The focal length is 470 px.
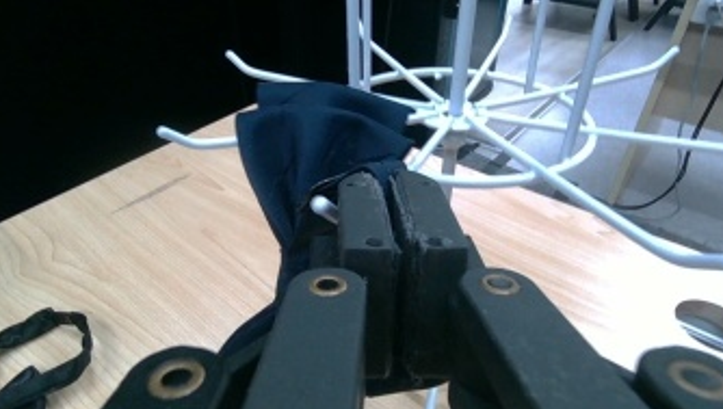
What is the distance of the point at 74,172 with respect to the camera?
104.3 centimetres

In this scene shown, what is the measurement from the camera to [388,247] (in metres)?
0.079

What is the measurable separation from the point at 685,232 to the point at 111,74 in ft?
5.333

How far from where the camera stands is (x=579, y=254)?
414 mm

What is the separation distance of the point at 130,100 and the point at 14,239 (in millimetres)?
757

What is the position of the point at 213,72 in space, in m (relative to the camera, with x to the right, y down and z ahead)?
(-0.402, -0.358, 1.250)

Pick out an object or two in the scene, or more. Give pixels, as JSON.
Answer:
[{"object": "dark navy bow tie", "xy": [308, 150]}]

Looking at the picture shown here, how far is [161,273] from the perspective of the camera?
0.386m

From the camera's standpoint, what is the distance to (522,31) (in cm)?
285.3

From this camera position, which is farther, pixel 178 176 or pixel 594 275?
pixel 178 176

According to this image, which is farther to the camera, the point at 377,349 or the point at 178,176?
the point at 178,176

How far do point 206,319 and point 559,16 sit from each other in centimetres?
340.5

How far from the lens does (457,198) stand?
0.474m

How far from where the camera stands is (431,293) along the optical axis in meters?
0.079

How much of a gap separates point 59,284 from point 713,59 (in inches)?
56.36

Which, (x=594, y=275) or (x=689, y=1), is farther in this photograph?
(x=689, y=1)

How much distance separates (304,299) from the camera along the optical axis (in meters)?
0.067

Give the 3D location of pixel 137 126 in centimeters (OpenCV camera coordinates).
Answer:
(-54.9, -19.1, 112.8)
